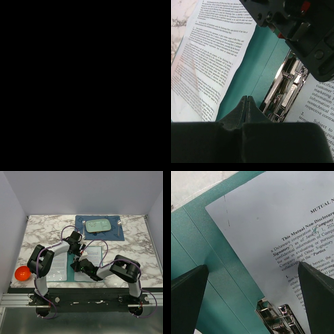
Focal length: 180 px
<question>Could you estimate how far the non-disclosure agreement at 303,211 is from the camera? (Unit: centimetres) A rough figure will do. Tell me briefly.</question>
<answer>About 13 cm.</answer>
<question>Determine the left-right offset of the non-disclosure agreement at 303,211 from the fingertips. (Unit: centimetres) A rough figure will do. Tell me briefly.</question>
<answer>For the non-disclosure agreement at 303,211: 4 cm right.</answer>
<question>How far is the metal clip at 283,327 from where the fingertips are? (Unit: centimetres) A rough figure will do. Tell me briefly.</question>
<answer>roughly 7 cm</answer>
